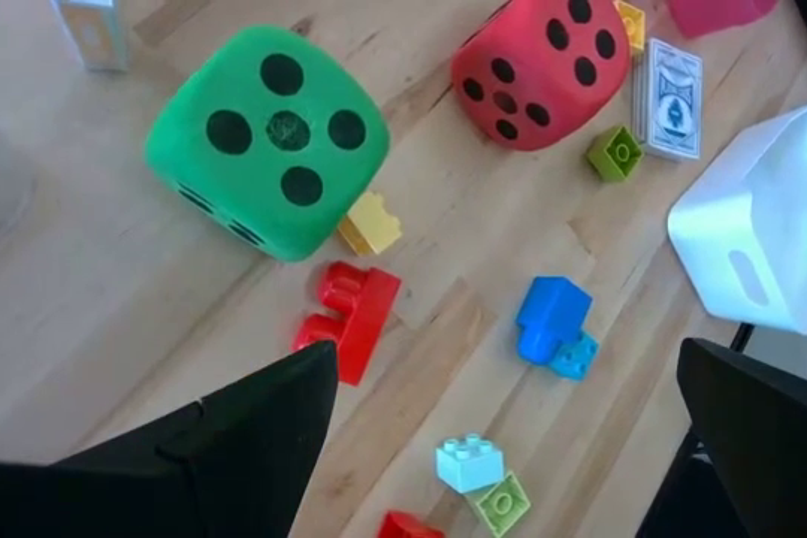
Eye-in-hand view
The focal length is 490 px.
If a sensor reports each object's distance from the lens in meters, which reading would be lower, the blue brick near (x=470, y=458) or the green die near (x=266, y=144)?

The green die.

Which vertical rule-of-thirds line is the green die near (x=266, y=144) farther from: left or right?

Right.

Would the small green brick near (x=616, y=154) lead if the green die near (x=266, y=144) and the small green brick near (x=616, y=154) got reeled in toward the camera together?

No.

In a mirror-image copy of this photo, is the small green brick near (x=616, y=154) to the left or right of the green die near (x=266, y=144)?

Left.

